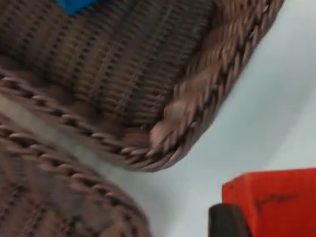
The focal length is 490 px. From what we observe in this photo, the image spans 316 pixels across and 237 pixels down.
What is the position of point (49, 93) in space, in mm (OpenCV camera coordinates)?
(-71, -16, 321)

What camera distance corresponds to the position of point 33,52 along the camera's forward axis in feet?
1.221

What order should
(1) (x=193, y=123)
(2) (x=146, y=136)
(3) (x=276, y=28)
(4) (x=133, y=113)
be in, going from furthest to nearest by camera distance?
(3) (x=276, y=28), (4) (x=133, y=113), (2) (x=146, y=136), (1) (x=193, y=123)

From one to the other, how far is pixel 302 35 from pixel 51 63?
7.79 inches

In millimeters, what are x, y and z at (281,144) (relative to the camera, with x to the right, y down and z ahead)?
(92, 19, 364)

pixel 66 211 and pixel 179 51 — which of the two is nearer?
pixel 66 211

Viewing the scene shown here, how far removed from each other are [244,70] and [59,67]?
0.143 meters

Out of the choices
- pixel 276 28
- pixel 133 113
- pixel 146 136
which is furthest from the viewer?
pixel 276 28

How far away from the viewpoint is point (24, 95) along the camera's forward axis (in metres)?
0.309

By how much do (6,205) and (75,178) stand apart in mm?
78

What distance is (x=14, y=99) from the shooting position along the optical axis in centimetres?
30.9

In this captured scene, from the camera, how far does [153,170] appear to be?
29.6cm

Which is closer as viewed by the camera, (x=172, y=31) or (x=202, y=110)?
(x=202, y=110)

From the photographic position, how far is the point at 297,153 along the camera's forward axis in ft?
1.186

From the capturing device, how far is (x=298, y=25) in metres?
0.391

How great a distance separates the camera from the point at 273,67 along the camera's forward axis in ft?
1.252

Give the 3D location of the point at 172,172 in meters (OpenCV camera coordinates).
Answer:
(0.011, 0.040, 0.362)

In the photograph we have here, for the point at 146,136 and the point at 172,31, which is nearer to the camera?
the point at 146,136

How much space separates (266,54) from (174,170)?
11.8 cm

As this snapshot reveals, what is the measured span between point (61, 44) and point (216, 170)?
15.1cm

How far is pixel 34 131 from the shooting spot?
0.359 meters

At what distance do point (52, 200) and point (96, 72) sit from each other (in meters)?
0.099

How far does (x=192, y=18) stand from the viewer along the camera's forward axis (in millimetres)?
378
